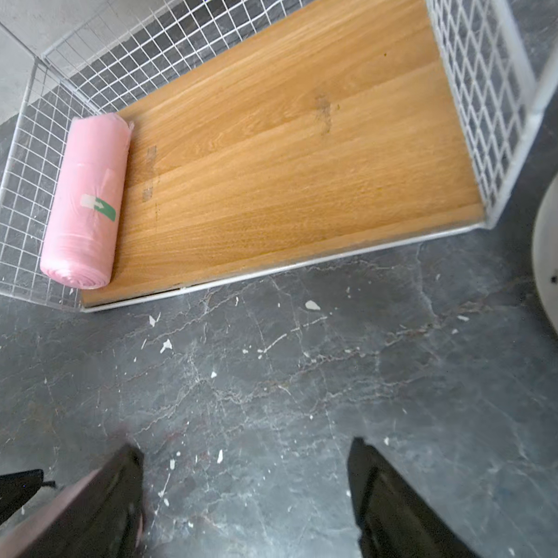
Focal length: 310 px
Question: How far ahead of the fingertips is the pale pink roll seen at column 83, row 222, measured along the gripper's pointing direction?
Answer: 15.6 centimeters

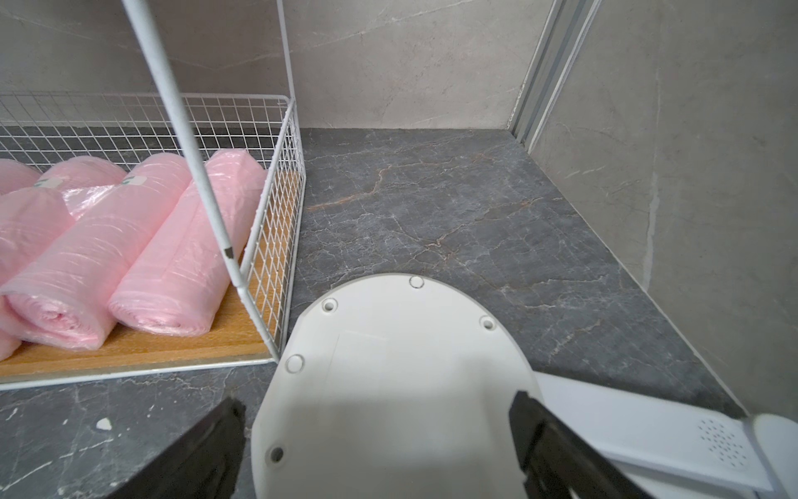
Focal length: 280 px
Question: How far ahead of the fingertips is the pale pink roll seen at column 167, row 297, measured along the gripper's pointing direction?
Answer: 6.2 centimeters

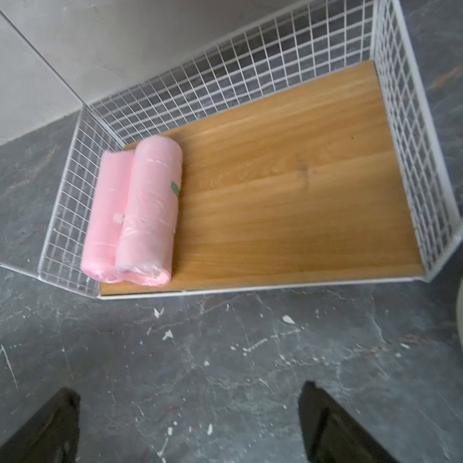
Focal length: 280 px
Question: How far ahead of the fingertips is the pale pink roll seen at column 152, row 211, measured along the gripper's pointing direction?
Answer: 17.4 centimeters

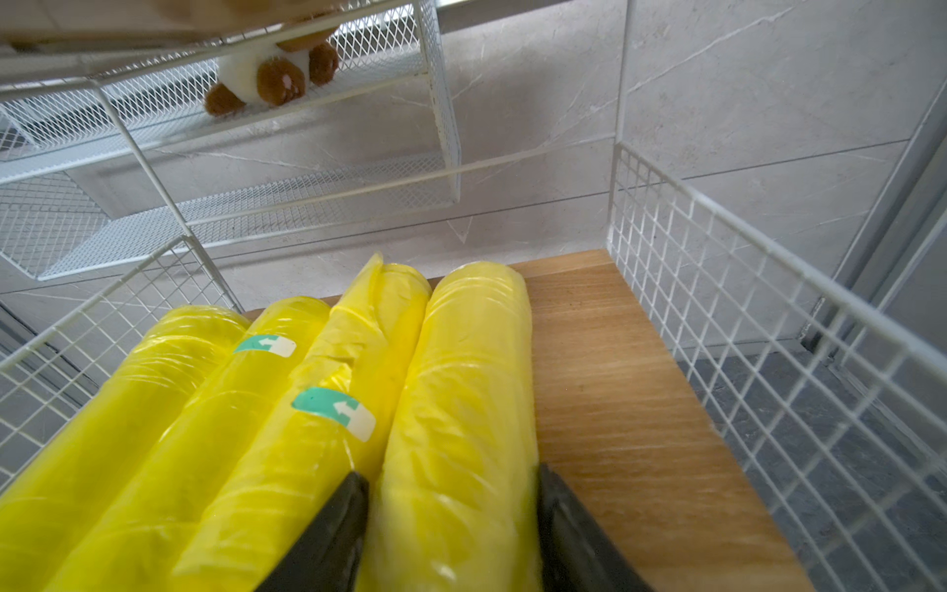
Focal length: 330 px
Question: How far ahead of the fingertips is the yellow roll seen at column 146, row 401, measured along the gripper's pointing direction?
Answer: 4.7 centimeters

